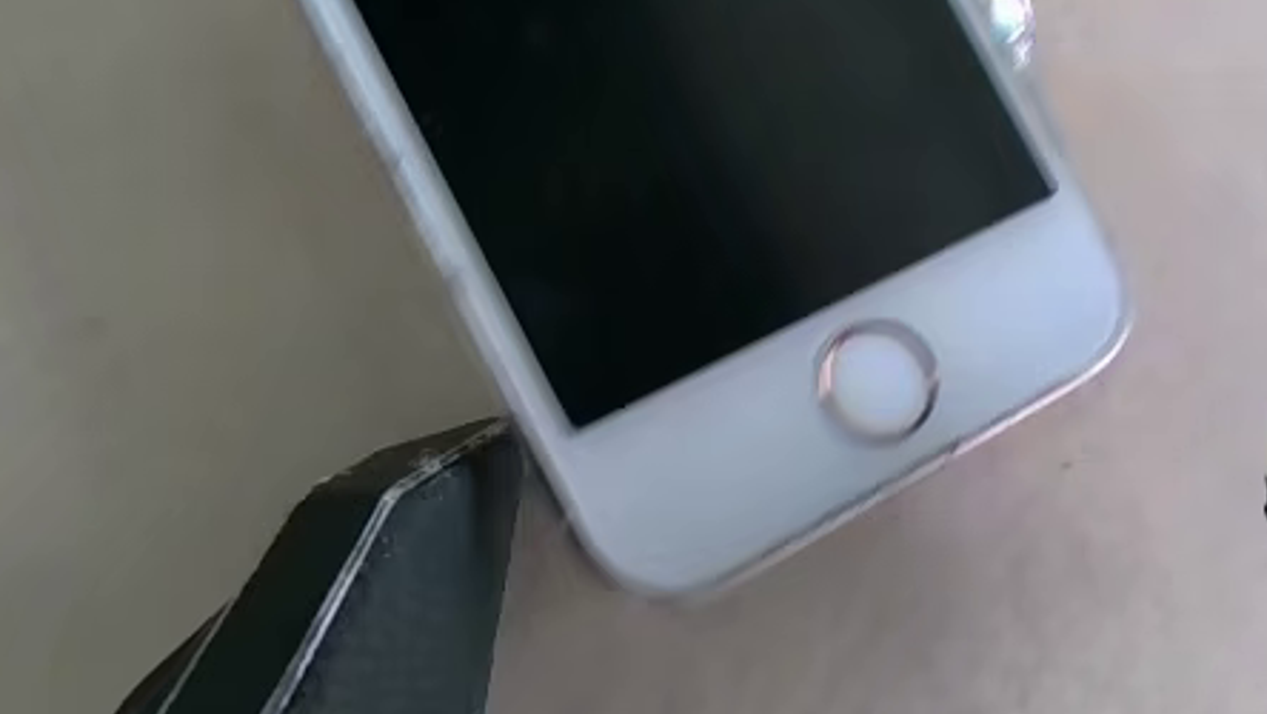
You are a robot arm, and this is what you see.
Input: How wide should I open the fingers to get around the home button?
Output: 11 millimetres
Input: The home button — depth?
A. 202 millimetres
B. 99 millimetres
C. 412 millimetres
Output: B. 99 millimetres
Input: What's the distance to the white smartphone from the camera position?
A. 194 millimetres
B. 99 millimetres
Output: B. 99 millimetres
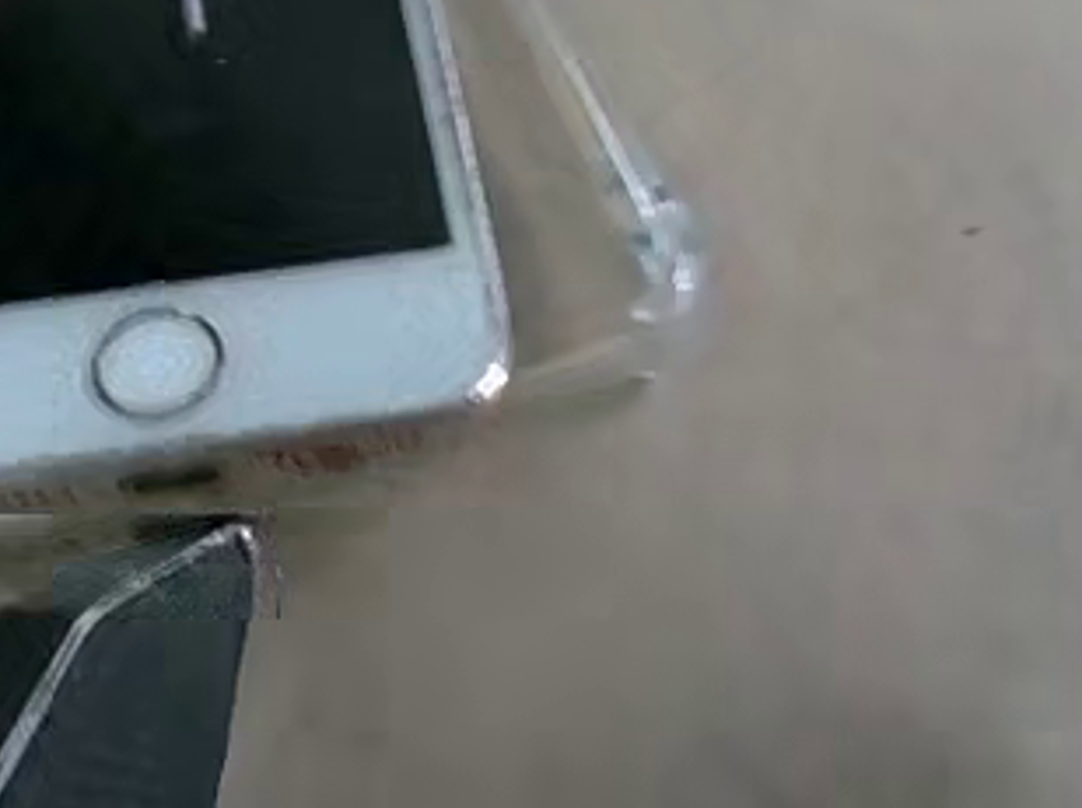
Input: The home button — depth?
A. 73 millimetres
B. 110 millimetres
Output: B. 110 millimetres
Input: What's the distance to the white smartphone from the camera position?
A. 58 millimetres
B. 238 millimetres
C. 118 millimetres
Output: C. 118 millimetres
